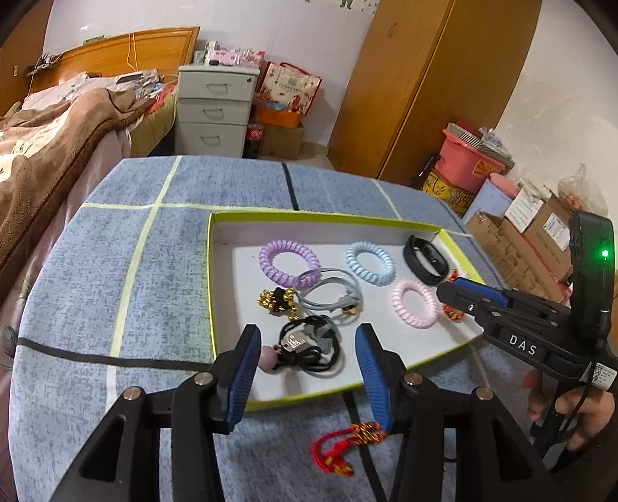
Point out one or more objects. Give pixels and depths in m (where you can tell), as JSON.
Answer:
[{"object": "grey tie", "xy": [331, 297]}, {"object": "gold-beaded tie", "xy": [277, 301]}, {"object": "black wristband", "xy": [427, 258]}, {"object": "pink bead", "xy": [267, 359], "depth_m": 0.140}]

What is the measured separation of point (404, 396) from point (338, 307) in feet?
0.38

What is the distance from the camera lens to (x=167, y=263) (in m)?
0.18

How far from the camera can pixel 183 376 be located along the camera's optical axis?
0.12m

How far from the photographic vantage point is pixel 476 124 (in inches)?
35.97

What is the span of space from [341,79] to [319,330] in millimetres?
1780

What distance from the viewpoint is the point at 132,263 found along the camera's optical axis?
169 mm

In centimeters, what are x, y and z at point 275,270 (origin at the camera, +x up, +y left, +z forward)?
(-1.5, 2.7, 19.8)

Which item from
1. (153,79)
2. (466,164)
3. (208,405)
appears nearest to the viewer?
(208,405)

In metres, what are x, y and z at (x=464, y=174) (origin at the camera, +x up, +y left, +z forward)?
(0.343, -0.680, 0.910)

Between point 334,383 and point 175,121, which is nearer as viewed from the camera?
point 334,383

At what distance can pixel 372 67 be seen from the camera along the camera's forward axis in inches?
43.88

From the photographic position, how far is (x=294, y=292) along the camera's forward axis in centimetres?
17.8

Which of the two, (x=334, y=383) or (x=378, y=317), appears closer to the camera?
(x=334, y=383)

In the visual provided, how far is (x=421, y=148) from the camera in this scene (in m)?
1.00

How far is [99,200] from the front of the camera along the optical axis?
205 millimetres

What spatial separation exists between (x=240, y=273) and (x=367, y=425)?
14.9 centimetres

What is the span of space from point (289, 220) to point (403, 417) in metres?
0.19
